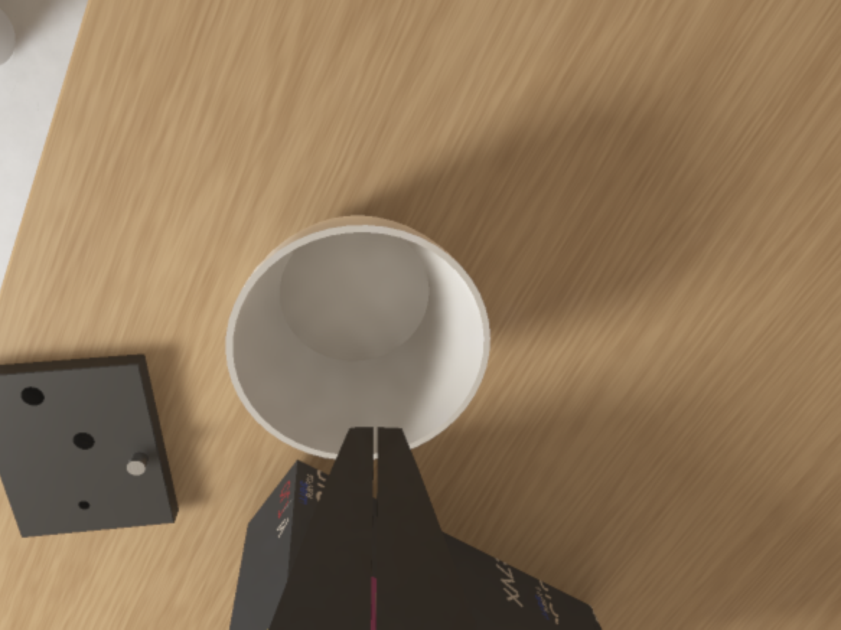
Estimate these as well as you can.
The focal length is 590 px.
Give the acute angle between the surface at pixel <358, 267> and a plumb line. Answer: About 90°.
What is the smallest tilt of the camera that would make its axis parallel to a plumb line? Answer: About 26°.
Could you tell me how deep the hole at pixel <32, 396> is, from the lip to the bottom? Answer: About 0.01m.
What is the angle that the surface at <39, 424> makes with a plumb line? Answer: About 90°.
